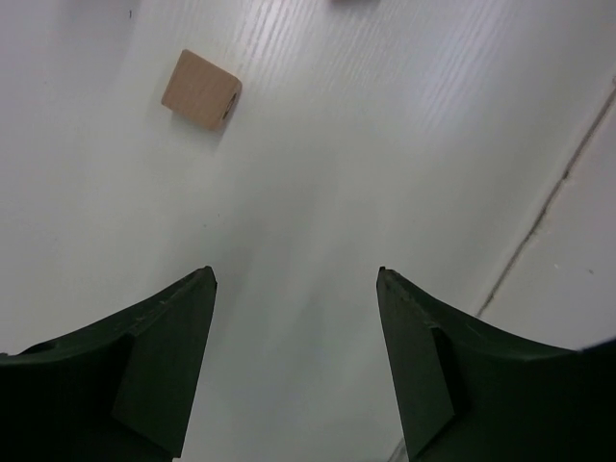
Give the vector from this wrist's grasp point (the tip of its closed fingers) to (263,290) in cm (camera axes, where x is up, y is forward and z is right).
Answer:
(-2.1, 10.8, -2.6)

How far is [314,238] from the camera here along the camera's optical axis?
250mm

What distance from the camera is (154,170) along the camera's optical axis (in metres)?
0.227

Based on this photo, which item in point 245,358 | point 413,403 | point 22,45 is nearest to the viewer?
point 413,403

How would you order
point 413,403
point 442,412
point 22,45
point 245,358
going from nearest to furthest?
1. point 442,412
2. point 413,403
3. point 22,45
4. point 245,358

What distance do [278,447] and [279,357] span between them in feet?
0.274

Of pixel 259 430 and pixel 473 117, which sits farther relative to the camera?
pixel 259 430

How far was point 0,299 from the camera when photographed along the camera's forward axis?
24.1 cm

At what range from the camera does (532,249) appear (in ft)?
0.860

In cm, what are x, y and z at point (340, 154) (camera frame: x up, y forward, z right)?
(4.8, 23.5, 1.8)

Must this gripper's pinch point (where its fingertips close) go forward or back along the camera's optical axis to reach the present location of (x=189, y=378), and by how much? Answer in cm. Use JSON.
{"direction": "back", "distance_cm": 3.0}

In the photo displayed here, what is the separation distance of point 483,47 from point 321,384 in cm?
25.2

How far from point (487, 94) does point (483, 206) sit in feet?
0.235

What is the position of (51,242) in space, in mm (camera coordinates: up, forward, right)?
(-7, 234, -163)

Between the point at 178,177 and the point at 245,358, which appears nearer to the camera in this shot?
the point at 178,177

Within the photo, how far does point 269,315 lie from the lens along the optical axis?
0.263m

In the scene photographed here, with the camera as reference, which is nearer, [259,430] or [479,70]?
[479,70]

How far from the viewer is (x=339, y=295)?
0.264 m

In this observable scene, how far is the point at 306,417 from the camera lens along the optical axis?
0.292 m

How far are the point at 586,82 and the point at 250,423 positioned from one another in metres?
0.331

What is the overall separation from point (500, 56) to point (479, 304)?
0.167 metres

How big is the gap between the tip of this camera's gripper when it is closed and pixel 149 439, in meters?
0.074

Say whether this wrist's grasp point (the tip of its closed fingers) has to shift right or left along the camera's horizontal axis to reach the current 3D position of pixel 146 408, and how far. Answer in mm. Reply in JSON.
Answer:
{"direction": "left", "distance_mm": 32}

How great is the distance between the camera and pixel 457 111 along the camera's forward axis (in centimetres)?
23.4

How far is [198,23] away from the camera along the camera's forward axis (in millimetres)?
206

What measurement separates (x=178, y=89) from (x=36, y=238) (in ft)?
0.446

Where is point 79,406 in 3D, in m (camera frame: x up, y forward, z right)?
(-0.030, 0.064, -0.040)
